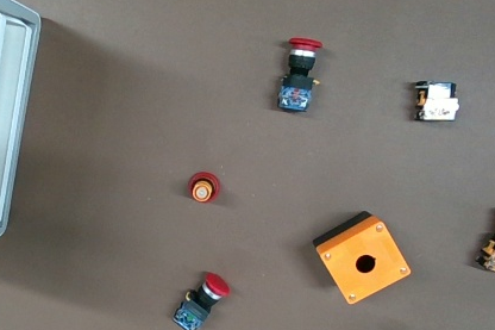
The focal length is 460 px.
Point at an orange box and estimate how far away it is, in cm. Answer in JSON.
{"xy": [358, 251], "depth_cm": 51.5}
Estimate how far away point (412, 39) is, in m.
0.52
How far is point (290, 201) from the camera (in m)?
0.57
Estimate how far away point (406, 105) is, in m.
0.53
